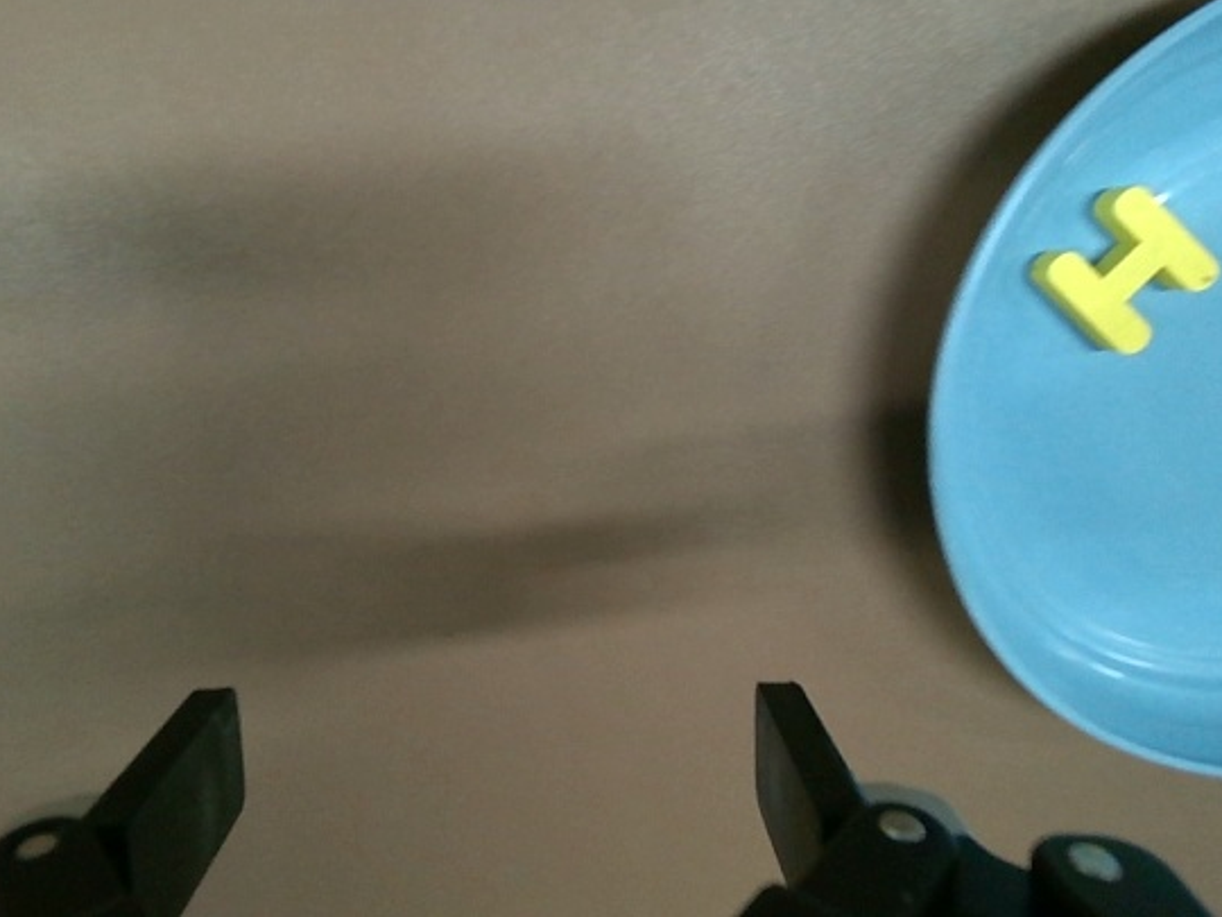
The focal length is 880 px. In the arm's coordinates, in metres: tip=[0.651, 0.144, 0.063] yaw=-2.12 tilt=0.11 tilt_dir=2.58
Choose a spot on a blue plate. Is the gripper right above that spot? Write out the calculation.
Blue plate: pixel (1103, 476)
Where the gripper would land: (514, 548)
Gap right in the picture ≈ 0.150 m
Gap up in the picture ≈ 0.020 m
Picture right, in the arm's axes = (cos(yaw), sin(yaw)) = (cos(-2.12), sin(-2.12)) = (-0.522, -0.853)
Picture up, in the arm's axes = (-sin(yaw), cos(yaw)) = (0.853, -0.522)
Move = gap right × picture right + gap up × picture up = 0.150 × (-0.522, -0.853) + 0.020 × (0.853, -0.522) = (-0.061, -0.138) m
Goal = tip + move = (0.651, 0.144) + (-0.061, -0.138) = (0.590, 0.006) m
Length of the move = √((-0.061)² + (-0.138)²) = 0.151 m
Lined up (within 0.02 m)? 0.151 ≥ 0.02, so no
